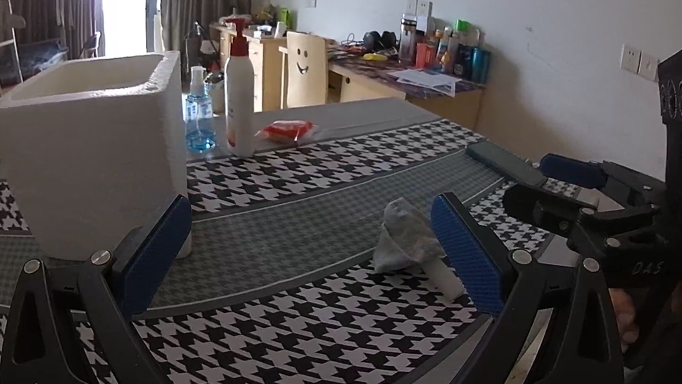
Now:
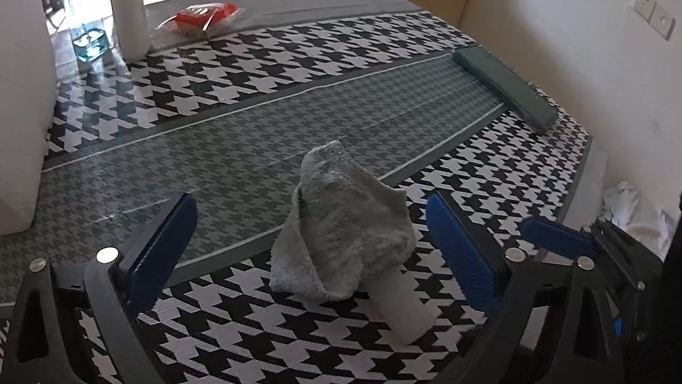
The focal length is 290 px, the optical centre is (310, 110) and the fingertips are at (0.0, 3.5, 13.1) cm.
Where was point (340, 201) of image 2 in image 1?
[408, 224]
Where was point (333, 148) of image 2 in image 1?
[400, 201]
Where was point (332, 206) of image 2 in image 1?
[404, 227]
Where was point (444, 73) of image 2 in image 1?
[459, 163]
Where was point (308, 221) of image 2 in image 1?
[392, 236]
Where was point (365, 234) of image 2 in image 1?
[422, 238]
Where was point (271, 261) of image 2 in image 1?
[373, 260]
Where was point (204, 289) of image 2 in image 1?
[333, 281]
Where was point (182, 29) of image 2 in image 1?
[274, 138]
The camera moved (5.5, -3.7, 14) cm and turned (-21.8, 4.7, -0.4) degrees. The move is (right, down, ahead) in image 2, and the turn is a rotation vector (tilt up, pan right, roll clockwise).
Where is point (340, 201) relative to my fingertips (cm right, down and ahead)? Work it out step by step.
Same point in image 1: (408, 224)
Lens distortion: too large to triangulate
Depth ≈ 13.4 cm
Right of the camera = (x − centre x) × depth ÷ focal length = (340 − 310) × 13.4 ÷ 290 = 1.4 cm
Down from the camera = (y − centre y) × depth ÷ focal length = (201 − 110) × 13.4 ÷ 290 = 4.2 cm
Offset = (right, down, depth) − fingertips = (1.4, 4.2, 13.4) − (0.0, 3.5, 13.1) = (1.4, 0.7, 0.3) cm
Is that point where the fingertips would close? yes
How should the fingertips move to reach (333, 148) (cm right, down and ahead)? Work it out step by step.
Same point in image 1: (400, 201)
Lens distortion: too large to triangulate
Depth ≈ 15.3 cm
Right of the camera = (x − centre x) × depth ÷ focal length = (333 − 310) × 15.3 ÷ 290 = 1.2 cm
Down from the camera = (y − centre y) × depth ÷ focal length = (148 − 110) × 15.3 ÷ 290 = 2.0 cm
Offset = (right, down, depth) − fingertips = (1.2, 2.0, 15.3) − (0.0, 3.5, 13.1) = (1.2, -1.5, 2.2) cm
Is that point where the fingertips would close? no
